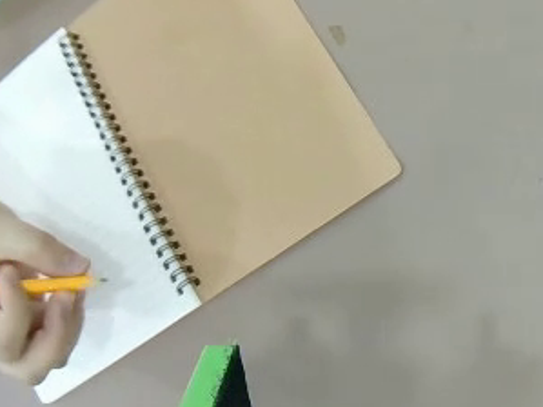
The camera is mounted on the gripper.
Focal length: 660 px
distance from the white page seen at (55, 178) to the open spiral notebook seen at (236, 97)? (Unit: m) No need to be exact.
0.14m
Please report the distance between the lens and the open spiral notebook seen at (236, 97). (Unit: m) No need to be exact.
0.38m
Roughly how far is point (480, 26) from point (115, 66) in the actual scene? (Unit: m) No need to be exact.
0.23m
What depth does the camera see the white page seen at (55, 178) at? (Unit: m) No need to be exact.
0.42m
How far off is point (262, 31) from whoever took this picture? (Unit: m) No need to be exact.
0.38m
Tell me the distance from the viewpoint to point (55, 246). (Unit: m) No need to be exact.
0.34m
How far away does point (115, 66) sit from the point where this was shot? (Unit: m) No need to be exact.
0.41m
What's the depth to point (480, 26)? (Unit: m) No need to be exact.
0.34m
